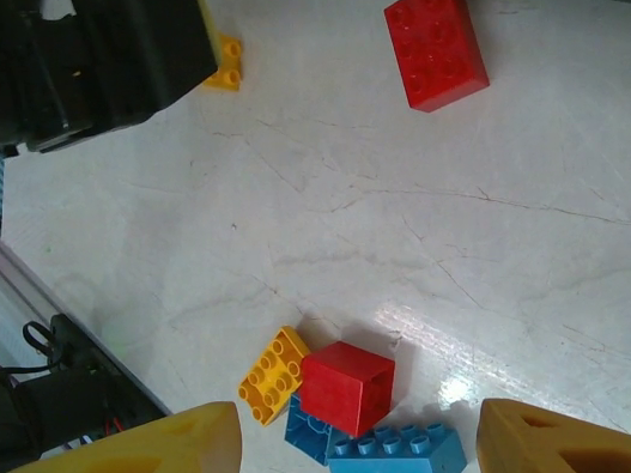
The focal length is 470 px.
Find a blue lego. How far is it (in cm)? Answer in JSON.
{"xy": [398, 460], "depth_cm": 22.2}
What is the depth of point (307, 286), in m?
0.28
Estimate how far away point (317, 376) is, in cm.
24.5
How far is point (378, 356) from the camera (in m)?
0.26
